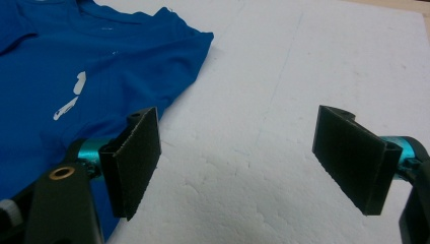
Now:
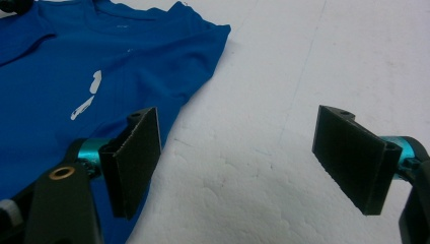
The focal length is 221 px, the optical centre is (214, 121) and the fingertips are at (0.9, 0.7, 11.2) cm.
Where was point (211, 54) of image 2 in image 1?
[195, 59]
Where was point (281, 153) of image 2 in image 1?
[258, 152]
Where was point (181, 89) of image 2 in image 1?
[165, 92]
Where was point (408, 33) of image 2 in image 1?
[372, 46]
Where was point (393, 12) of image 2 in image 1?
[361, 27]
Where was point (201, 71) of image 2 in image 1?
[185, 75]
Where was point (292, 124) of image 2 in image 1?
[269, 126]
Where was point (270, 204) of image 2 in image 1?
[246, 200]
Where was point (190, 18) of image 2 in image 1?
[175, 24]
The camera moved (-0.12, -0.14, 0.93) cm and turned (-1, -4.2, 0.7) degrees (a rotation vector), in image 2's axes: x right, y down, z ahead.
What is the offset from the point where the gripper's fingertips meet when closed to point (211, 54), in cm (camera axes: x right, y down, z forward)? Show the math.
Same point in image 1: (195, 59)
Lens distortion: small
With the camera's turn undone = (195, 59) rotated by (1, 4.2, -0.7) degrees = (210, 55)
Shift in x = 210 - 211 = -1 px, too small to triangulate
Depth ≈ 19.0 cm
Right of the camera = (x - centre x) * depth / focal length = (211 - 214) * 19.0 / 221 = -0.3 cm
Down from the camera = (y - centre y) * depth / focal length = (54 - 121) * 19.0 / 221 = -5.8 cm
Offset = (right, down, depth) - fingertips = (-0.3, -5.8, 19.0) - (0.9, 0.7, 11.2) = (-1.2, -6.5, 7.8) cm
Between the fingers? no
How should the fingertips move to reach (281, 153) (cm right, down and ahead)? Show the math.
Same point in image 1: (258, 152)
Lens distortion: small
With the camera's turn undone = (258, 152) rotated by (1, 4.2, -0.7) degrees = (275, 148)
Shift in x = 275 - 281 = -6 px, too small to triangulate
Depth ≈ 13.8 cm
Right of the camera = (x - centre x) * depth / focal length = (281 - 214) * 13.8 / 221 = 4.2 cm
Down from the camera = (y - centre y) * depth / focal length = (153 - 121) * 13.8 / 221 = 2.0 cm
Offset = (right, down, depth) - fingertips = (4.2, 2.0, 13.8) - (0.9, 0.7, 11.2) = (3.3, 1.3, 2.6) cm
Between the fingers? no
